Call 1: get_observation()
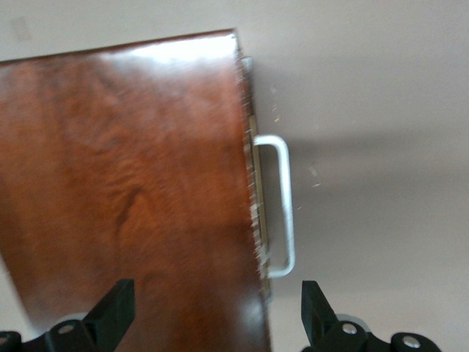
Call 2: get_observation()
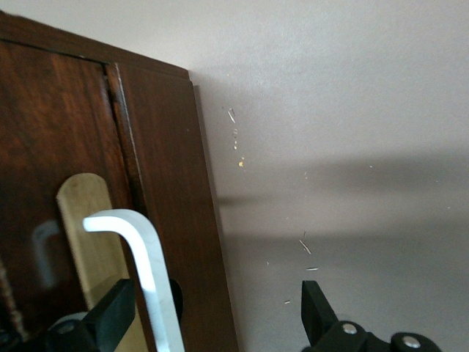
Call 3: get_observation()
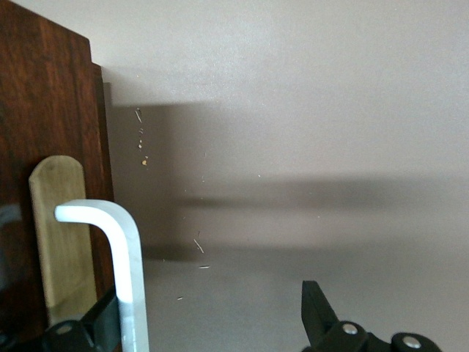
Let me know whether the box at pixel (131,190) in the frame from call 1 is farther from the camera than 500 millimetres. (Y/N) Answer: N
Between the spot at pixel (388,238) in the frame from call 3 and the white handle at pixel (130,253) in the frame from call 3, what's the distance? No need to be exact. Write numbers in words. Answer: two hundred forty-four millimetres
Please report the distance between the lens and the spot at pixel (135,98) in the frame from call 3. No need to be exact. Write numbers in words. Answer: two hundred eighty millimetres
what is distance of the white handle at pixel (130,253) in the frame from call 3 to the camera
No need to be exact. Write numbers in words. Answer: one hundred twenty-six millimetres
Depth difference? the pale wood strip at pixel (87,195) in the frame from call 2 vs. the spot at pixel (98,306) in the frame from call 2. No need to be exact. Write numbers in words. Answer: twenty-three millimetres
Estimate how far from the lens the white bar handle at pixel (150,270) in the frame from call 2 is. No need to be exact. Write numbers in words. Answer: one hundred thirty-four millimetres
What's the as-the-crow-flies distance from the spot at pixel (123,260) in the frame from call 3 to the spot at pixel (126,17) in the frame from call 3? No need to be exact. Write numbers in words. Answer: two hundred forty-two millimetres
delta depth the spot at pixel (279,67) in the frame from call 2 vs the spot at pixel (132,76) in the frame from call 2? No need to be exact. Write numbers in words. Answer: sixty-three millimetres
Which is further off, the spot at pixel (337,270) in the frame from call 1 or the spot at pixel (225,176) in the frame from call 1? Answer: the spot at pixel (337,270) in the frame from call 1
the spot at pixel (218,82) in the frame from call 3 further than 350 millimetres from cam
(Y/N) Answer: N
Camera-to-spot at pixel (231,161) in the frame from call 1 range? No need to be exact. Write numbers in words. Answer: two hundred thirty-six millimetres
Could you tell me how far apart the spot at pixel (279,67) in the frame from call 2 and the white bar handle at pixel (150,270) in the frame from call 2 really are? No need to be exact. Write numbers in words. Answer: one hundred ninety-seven millimetres
